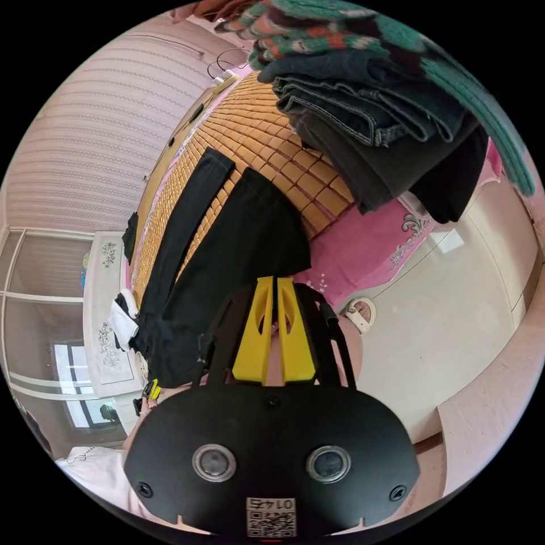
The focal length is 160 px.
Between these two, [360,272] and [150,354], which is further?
[150,354]

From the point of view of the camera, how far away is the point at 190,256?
1.110 feet

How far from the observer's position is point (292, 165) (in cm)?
18.5

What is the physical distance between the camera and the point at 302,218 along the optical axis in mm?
178

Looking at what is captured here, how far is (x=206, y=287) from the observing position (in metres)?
0.283

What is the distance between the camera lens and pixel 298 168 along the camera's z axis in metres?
0.179

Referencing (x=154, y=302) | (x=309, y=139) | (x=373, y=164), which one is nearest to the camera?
(x=373, y=164)

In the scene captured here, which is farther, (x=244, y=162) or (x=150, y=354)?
(x=150, y=354)

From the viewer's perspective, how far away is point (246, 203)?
0.227 meters

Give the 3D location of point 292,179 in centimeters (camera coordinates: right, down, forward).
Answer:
(2.4, -13.0, 18.6)

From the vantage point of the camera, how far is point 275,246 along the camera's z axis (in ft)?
0.634

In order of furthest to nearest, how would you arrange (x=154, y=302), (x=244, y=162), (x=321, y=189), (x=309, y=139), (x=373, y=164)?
(x=154, y=302) > (x=244, y=162) > (x=321, y=189) > (x=309, y=139) > (x=373, y=164)

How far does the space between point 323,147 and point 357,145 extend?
3.3cm

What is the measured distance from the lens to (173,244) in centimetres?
40.5

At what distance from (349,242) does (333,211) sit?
3.7 centimetres

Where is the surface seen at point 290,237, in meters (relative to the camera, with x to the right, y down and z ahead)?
(0.020, -0.048, 0.181)

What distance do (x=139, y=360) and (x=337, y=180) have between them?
4.577 feet

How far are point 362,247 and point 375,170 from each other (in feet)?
0.289

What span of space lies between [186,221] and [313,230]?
348mm

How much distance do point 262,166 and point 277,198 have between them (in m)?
0.082

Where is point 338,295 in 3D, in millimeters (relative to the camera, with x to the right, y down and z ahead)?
(80, 21, 189)

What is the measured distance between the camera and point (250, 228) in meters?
0.218

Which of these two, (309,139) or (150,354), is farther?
(150,354)
